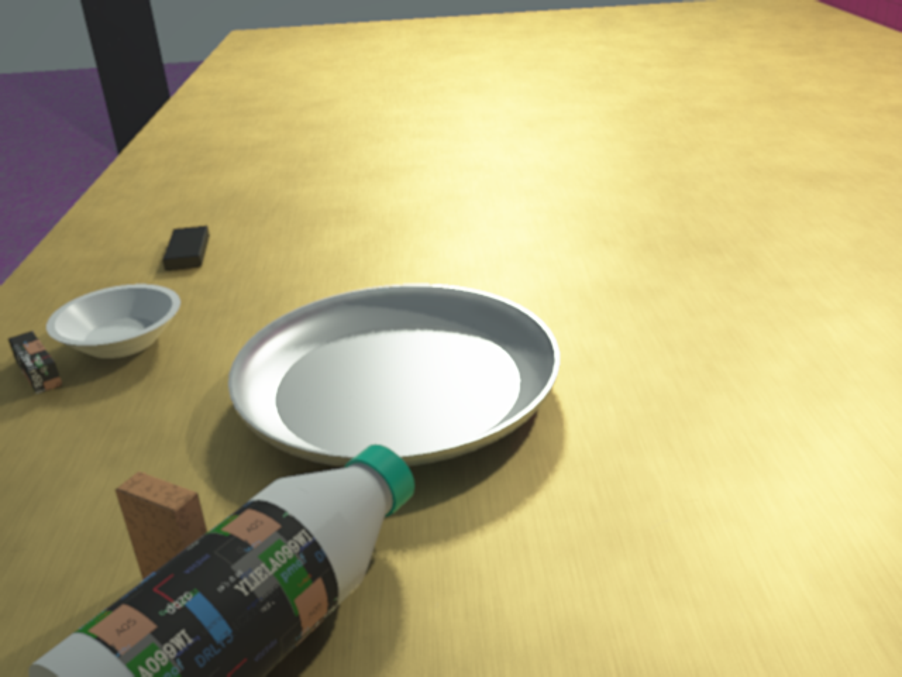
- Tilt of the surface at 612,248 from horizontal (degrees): 0
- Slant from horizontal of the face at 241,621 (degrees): 55
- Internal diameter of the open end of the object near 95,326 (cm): 7.2
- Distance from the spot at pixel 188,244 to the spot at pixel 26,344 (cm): 17.2
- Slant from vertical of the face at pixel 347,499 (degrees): 47
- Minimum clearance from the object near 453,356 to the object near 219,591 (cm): 1.2
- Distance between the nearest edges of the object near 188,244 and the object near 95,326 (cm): 6.6
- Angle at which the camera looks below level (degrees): 30
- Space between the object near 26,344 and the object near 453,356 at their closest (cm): 11.2
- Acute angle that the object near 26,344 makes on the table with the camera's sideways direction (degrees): 53
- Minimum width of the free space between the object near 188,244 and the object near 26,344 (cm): 12.6
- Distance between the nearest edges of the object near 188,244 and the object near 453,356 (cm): 15.0
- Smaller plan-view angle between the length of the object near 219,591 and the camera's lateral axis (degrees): 54
